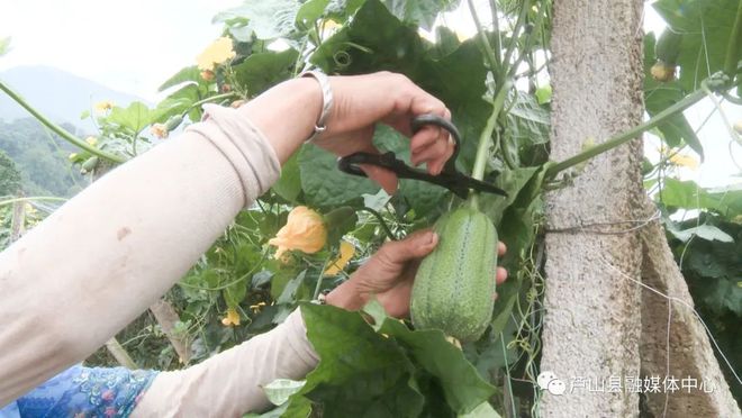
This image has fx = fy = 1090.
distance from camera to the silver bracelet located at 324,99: 96.2 cm
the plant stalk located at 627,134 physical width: 0.9 cm
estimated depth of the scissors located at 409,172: 107.7 cm
